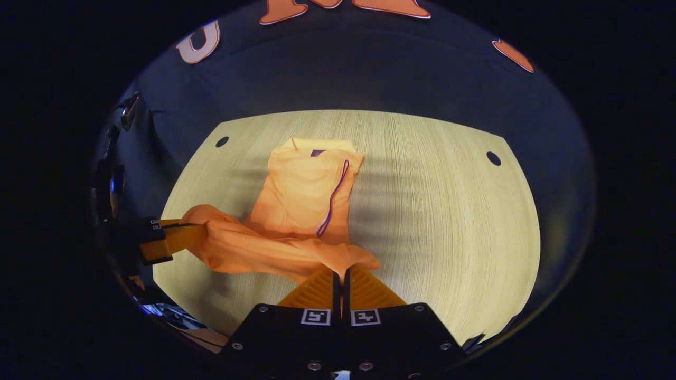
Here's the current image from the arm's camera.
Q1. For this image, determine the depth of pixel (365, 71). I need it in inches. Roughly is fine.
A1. I'd say 12 inches.

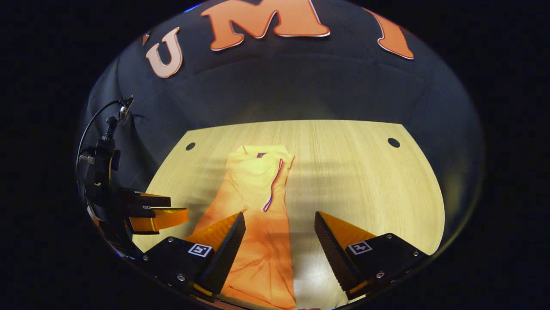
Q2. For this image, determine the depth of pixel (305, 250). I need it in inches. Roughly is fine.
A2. I'd say 8 inches.

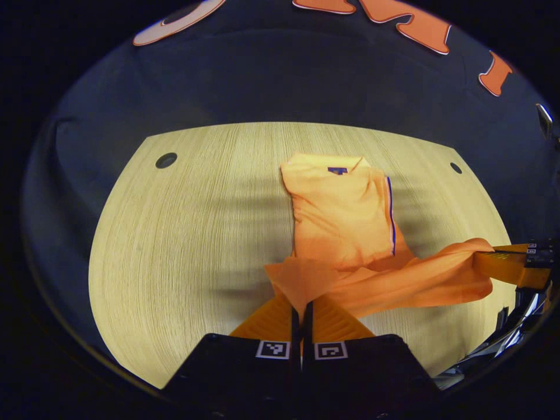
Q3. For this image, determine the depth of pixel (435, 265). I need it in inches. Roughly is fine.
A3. I'd say 6 inches.

